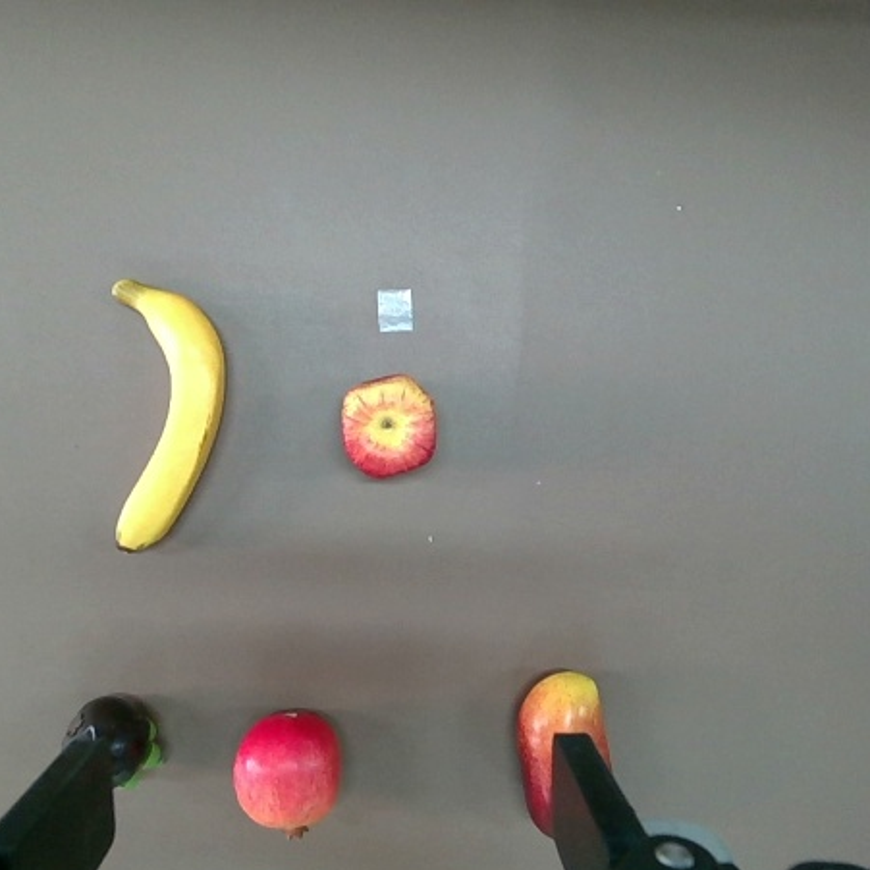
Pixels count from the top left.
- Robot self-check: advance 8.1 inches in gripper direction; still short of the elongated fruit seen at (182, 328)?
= yes
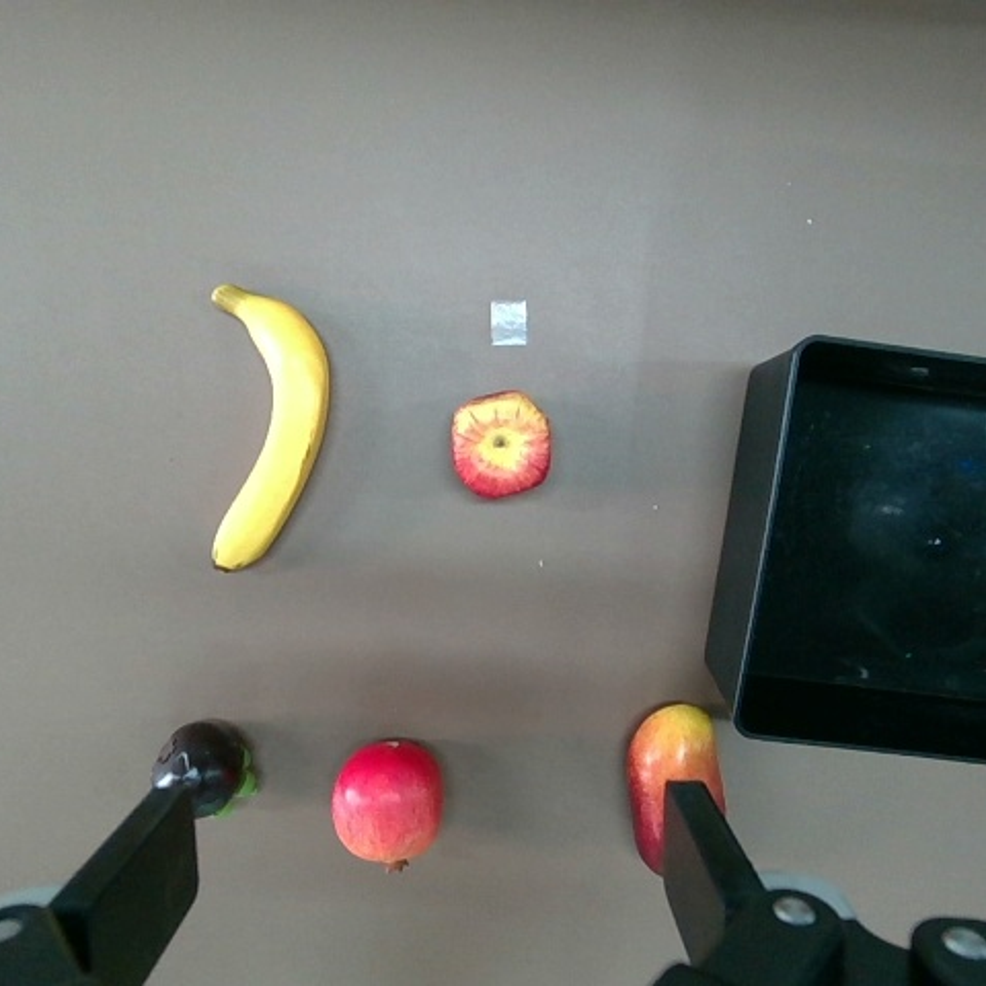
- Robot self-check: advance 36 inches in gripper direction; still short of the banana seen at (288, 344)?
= no
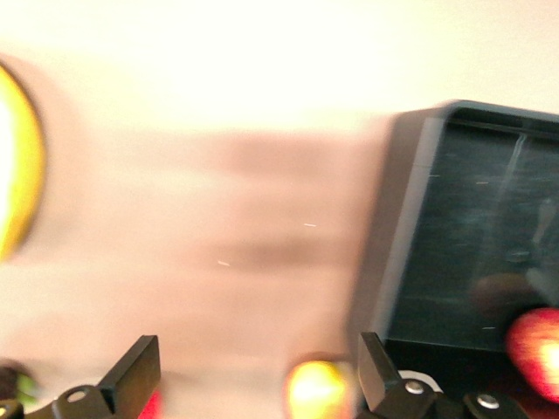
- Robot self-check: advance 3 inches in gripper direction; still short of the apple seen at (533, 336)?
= yes
